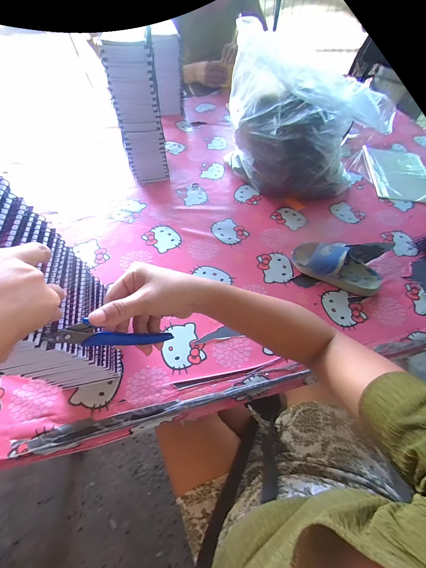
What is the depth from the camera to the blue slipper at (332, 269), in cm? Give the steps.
Opposite edges: (294, 266), (378, 274)
Real size across the line of sight ~ 17.2 cm
Size in pixels = sqrt((378 - 294)**2 + (274 - 266)**2) = 84 px
Focal length ~ 230 px
Distance = focal length * real size / size in pixels = 230 * 17.2 / 84 = 47.1 cm
